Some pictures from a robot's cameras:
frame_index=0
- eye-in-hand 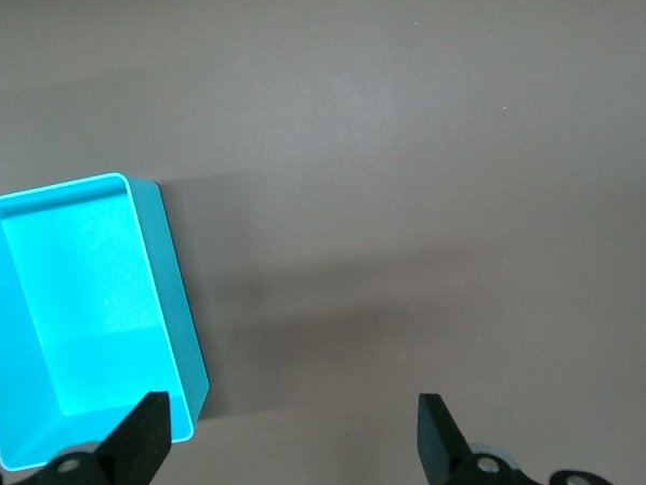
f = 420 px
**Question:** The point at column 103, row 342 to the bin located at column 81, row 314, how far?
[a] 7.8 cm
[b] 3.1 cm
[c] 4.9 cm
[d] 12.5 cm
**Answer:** c

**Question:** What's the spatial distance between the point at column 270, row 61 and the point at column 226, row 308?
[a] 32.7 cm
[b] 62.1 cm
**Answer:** a

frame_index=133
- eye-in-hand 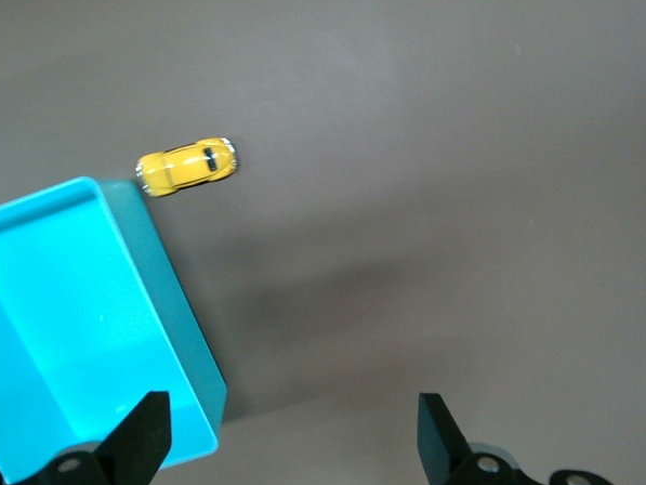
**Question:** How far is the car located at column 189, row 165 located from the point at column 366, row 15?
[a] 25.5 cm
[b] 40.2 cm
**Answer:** a

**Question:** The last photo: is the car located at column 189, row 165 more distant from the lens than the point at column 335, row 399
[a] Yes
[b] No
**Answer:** b

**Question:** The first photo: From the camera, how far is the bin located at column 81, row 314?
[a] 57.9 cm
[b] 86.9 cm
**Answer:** a

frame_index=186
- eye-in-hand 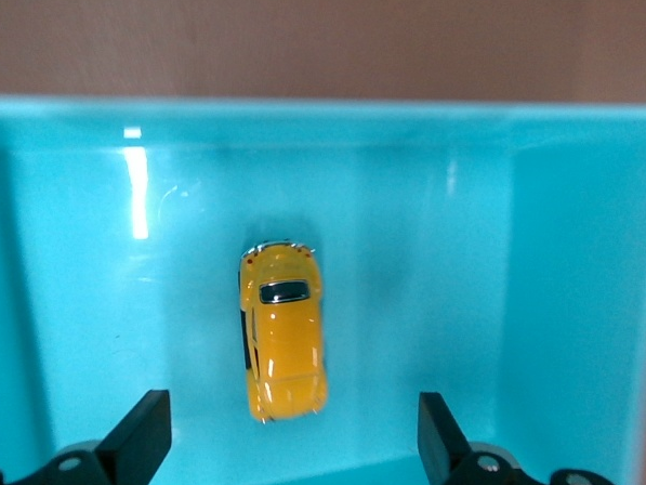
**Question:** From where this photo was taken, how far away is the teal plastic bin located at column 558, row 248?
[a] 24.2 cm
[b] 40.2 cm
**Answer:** a

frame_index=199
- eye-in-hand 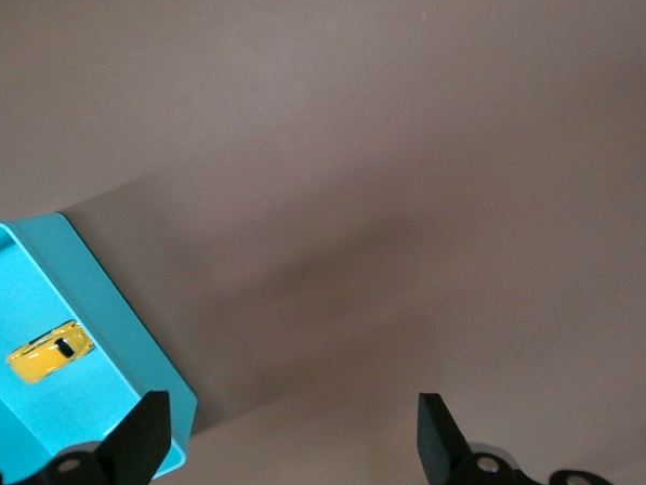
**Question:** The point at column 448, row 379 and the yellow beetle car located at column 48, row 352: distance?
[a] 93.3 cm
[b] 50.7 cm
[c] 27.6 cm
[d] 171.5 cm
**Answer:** b

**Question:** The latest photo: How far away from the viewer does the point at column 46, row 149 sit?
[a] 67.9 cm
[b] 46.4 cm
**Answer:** b

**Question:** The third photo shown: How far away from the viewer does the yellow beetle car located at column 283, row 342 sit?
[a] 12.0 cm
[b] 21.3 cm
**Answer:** b

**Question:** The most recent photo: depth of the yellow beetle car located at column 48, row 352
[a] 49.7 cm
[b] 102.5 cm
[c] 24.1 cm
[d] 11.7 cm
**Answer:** a

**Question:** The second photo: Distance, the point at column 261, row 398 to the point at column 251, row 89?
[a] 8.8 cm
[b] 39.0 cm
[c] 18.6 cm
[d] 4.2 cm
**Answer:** b

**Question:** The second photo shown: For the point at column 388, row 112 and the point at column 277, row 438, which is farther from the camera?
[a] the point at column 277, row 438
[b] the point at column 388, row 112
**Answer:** a

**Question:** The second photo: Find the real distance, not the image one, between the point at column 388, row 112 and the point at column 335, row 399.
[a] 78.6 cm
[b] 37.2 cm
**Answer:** b

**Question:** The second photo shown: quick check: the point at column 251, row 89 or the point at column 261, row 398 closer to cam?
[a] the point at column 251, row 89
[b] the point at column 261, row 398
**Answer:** a

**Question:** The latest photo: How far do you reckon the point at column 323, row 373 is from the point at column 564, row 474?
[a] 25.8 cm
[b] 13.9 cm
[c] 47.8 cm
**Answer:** c

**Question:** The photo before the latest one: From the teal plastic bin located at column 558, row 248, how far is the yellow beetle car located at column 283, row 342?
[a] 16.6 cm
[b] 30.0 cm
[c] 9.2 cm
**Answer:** a

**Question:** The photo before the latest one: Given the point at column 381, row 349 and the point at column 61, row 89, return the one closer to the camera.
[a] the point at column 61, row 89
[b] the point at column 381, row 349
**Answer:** a

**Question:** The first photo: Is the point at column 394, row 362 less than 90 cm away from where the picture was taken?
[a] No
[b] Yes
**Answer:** b

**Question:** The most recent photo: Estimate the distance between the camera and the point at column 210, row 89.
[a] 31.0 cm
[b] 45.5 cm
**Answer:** b

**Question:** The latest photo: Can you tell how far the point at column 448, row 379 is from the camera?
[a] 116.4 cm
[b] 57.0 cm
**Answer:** b

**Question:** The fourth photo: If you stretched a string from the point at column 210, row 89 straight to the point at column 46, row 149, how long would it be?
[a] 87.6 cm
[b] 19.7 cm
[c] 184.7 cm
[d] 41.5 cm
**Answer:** b

